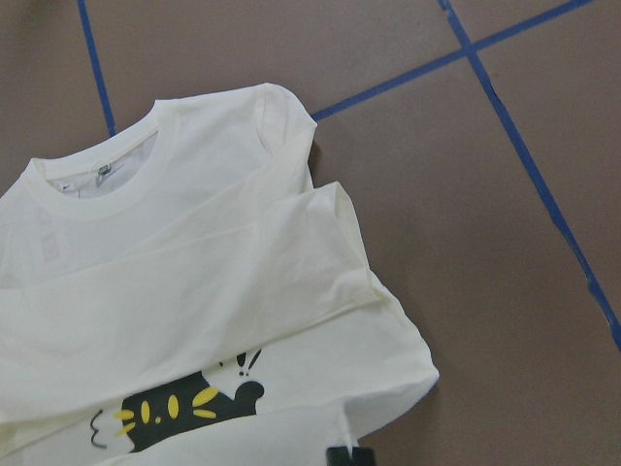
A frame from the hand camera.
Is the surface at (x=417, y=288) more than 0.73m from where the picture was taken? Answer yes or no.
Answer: No.
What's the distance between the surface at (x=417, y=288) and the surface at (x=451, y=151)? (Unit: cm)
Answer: Approximately 13.8cm.
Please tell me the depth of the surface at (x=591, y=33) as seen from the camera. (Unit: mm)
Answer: Approximately 433mm.
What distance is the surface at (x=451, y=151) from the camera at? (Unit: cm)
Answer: Approximately 43.7cm.
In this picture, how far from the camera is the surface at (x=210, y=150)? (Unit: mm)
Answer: Approximately 492mm.
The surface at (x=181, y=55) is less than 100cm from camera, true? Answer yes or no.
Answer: Yes.
